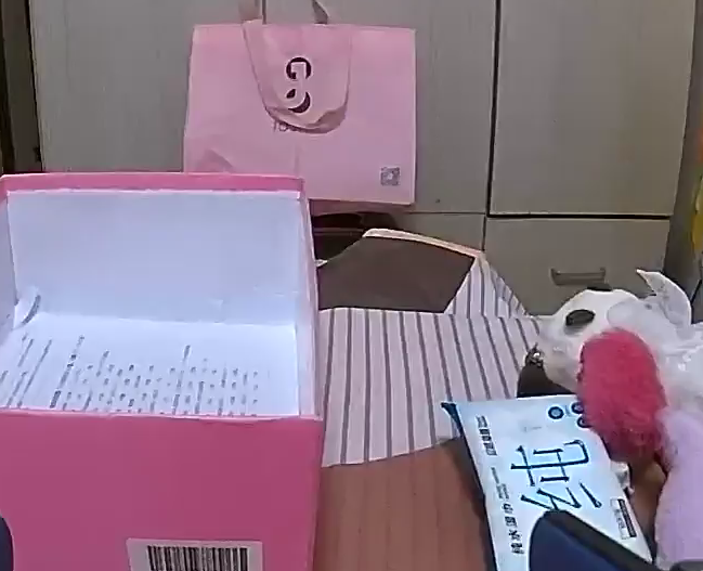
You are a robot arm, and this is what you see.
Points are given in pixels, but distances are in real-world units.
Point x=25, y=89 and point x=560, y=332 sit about 41.3 in from each other.
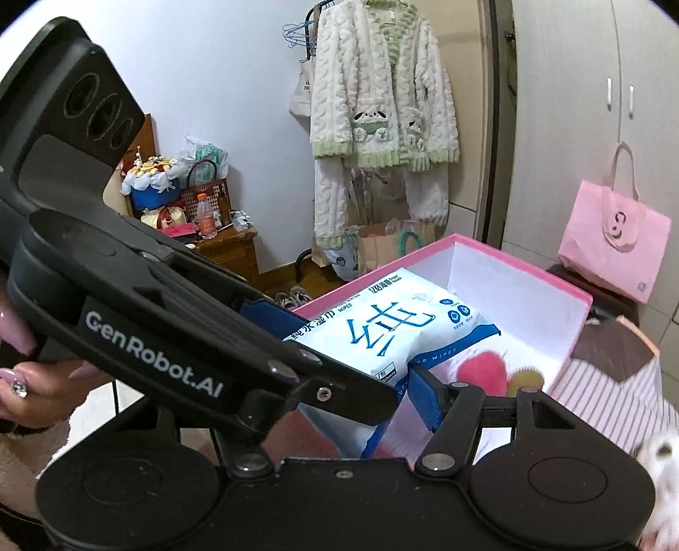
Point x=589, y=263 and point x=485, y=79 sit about 29.9 in from each other.
